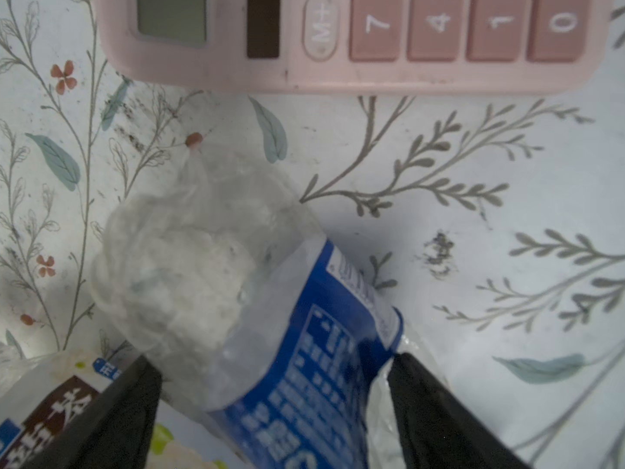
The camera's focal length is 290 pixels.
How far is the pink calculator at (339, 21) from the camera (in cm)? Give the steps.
True span: about 14.1 cm
Opposite edges: (98, 21), (607, 21)
Span in pixels = 607 - 98 = 509 px
Distance from the camera = focal length * true span / span in pixels = 290 * 14.1 / 509 = 8.0 cm
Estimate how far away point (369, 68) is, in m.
0.088
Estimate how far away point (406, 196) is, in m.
0.110
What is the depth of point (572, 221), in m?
0.100
